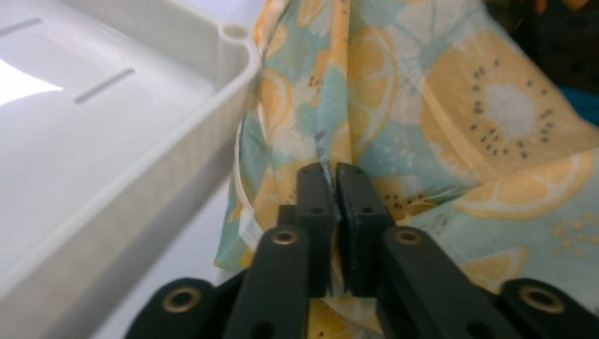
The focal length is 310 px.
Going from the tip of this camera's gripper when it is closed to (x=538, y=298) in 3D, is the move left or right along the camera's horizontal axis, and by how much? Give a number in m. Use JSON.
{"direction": "right", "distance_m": 0.035}

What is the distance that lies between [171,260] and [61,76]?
0.12 meters

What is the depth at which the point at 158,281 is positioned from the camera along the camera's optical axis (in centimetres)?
11.3

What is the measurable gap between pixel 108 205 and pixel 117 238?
0.070 ft

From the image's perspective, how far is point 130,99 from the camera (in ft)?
0.51

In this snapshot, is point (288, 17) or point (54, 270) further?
point (288, 17)

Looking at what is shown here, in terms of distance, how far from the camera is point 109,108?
0.495ft

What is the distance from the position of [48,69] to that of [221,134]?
0.10 meters

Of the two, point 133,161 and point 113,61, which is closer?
point 133,161

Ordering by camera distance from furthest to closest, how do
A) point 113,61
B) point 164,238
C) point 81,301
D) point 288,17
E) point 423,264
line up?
point 113,61 > point 288,17 > point 164,238 > point 81,301 > point 423,264

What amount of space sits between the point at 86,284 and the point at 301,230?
0.268ft

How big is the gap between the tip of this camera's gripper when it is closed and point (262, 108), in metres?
0.05

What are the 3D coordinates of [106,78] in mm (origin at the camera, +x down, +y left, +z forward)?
(-48, 102, 161)

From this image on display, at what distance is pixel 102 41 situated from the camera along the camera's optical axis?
0.575 ft

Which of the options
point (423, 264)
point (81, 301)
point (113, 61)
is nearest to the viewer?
point (423, 264)

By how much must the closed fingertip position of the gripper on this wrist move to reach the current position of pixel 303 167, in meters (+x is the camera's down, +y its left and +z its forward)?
(-0.008, 0.009, -0.012)

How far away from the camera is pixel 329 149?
102 mm

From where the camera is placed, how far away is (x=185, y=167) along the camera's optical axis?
0.12 meters

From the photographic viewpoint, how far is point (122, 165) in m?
0.14

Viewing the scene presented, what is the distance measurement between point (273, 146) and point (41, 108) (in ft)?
0.38

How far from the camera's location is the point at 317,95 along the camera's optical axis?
0.370 ft

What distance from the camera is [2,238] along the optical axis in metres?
0.11

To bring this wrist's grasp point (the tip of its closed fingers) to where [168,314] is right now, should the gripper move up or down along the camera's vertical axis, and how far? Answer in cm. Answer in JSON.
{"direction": "down", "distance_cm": 1.7}

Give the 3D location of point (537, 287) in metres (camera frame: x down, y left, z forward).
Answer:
(0.022, -0.045, 0.057)

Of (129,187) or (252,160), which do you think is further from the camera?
(252,160)

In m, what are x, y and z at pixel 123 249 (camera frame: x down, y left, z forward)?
(0.029, 0.065, 0.112)

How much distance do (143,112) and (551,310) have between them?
16.8 centimetres
